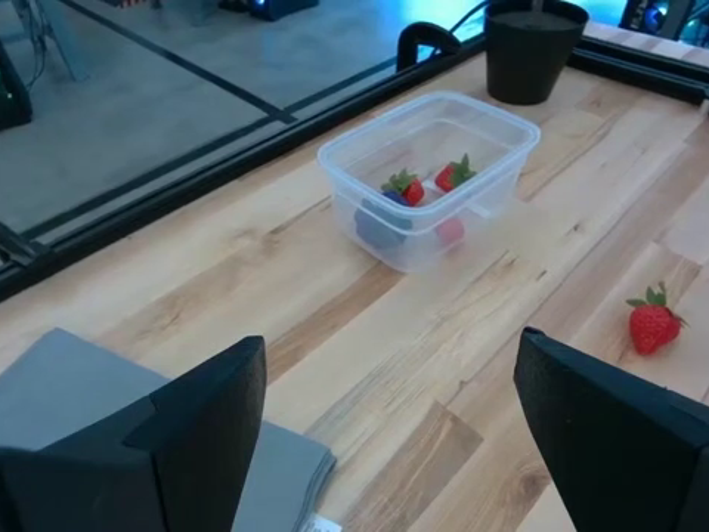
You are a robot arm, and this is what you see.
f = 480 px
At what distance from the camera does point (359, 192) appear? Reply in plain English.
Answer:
It's roughly 14.3 in from the lens.
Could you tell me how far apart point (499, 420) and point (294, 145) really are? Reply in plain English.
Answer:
roughly 14.7 in
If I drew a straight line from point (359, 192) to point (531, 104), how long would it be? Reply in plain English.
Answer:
14.6 in
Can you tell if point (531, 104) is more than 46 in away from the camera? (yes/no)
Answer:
No
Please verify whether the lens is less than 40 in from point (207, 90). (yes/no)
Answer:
No
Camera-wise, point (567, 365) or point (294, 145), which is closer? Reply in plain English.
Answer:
The nearer one is point (567, 365).
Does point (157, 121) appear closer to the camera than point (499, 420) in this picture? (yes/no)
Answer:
No
